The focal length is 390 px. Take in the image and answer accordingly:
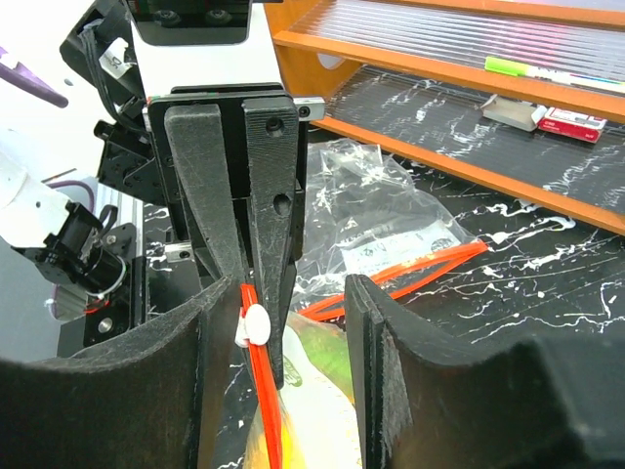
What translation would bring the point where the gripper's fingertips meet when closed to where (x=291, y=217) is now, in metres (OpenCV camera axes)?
(-0.002, -0.026, 0.024)

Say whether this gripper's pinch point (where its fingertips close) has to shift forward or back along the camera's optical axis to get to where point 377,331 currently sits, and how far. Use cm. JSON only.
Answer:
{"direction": "back", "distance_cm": 5.0}

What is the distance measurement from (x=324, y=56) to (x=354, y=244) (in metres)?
0.326

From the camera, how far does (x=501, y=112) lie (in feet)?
1.773

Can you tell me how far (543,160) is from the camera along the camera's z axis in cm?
49.2

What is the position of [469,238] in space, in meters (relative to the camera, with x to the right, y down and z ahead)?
(0.182, 0.001, 0.448)

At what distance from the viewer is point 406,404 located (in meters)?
0.073

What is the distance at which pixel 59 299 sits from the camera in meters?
0.565

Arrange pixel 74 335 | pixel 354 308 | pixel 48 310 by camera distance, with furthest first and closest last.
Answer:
pixel 48 310
pixel 74 335
pixel 354 308

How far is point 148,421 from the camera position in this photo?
0.066 m

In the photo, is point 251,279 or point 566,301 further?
point 566,301

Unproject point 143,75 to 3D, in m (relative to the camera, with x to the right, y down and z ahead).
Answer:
(-0.071, -0.068, 0.159)

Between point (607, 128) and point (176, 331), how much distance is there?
60.9 centimetres

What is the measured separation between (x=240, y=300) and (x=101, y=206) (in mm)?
613

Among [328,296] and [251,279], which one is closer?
[251,279]

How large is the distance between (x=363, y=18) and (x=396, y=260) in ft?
1.020

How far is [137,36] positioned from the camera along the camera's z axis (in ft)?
0.509

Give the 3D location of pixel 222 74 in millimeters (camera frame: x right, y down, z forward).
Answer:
(-40, -71, 167)

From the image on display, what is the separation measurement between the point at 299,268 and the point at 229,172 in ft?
1.092

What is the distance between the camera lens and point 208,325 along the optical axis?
10.6cm

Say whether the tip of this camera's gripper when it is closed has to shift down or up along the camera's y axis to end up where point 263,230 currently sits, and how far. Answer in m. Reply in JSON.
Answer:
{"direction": "up", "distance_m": 0.020}

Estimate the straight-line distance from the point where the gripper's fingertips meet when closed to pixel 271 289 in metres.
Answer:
0.020

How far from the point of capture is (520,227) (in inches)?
17.77

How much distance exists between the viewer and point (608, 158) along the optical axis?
471 millimetres

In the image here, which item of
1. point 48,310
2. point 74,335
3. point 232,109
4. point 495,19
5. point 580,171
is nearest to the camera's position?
point 232,109

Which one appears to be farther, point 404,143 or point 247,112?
point 404,143

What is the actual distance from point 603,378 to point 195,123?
15.0 cm
